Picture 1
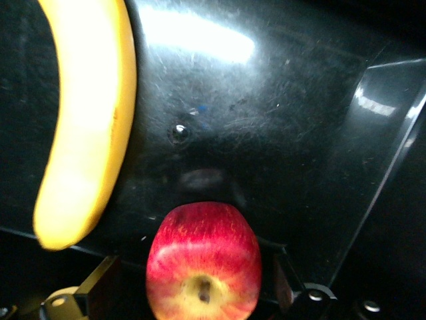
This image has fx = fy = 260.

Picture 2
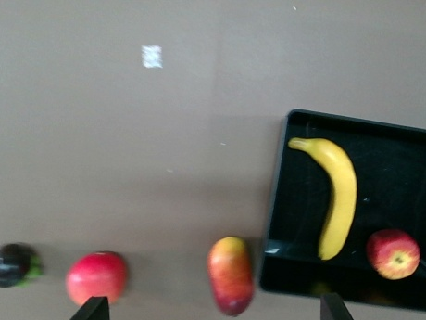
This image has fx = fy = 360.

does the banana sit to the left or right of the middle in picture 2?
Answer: Right.
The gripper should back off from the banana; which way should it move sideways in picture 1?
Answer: Right.
